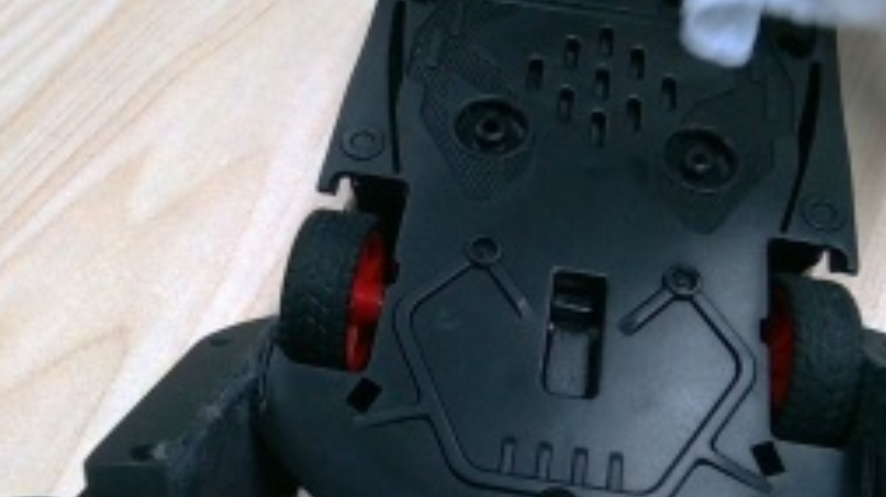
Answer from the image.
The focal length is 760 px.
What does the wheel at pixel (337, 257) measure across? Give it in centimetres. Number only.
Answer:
1.1
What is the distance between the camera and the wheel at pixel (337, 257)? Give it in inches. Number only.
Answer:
3.1
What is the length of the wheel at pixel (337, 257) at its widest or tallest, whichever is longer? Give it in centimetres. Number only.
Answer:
1.7
